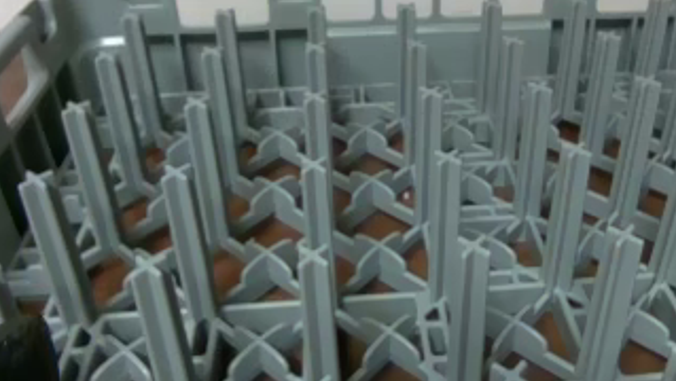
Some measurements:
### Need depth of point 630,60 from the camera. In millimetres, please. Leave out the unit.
463

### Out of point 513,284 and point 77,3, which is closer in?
point 513,284

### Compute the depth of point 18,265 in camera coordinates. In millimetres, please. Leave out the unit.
353

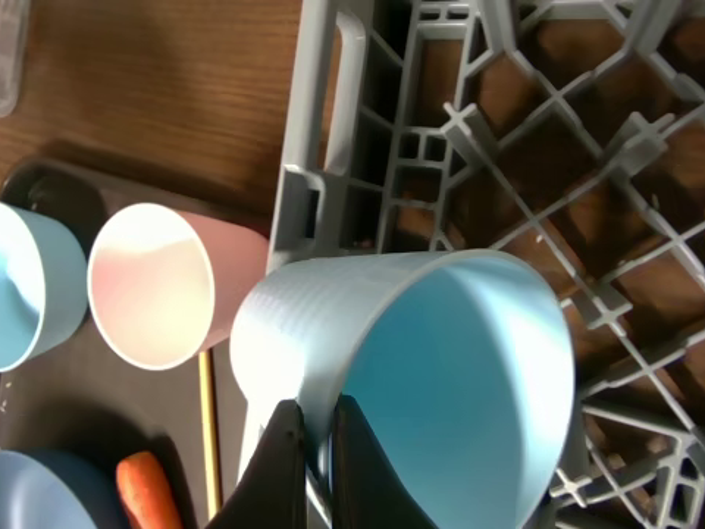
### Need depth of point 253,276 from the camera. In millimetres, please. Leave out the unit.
230

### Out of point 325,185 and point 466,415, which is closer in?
point 466,415

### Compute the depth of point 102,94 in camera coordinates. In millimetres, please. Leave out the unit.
331

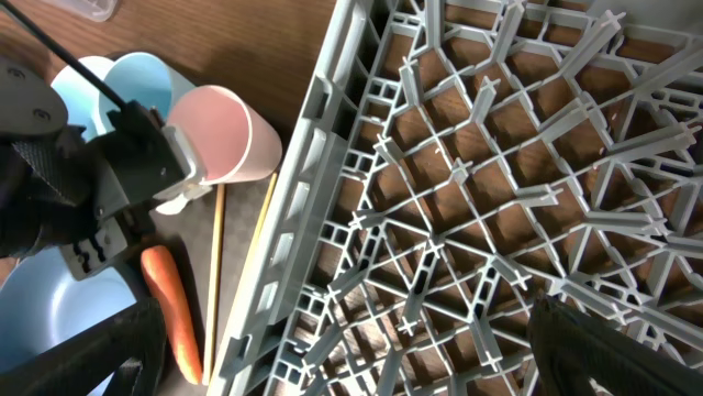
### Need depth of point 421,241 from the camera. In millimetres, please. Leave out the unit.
307

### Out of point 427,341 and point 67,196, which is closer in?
point 67,196

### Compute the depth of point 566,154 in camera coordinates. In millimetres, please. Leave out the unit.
282

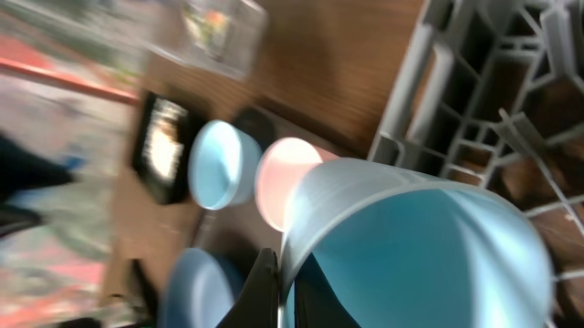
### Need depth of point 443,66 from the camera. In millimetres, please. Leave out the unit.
187

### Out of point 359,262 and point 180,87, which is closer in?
point 359,262

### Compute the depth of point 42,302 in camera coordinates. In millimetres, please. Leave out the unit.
939

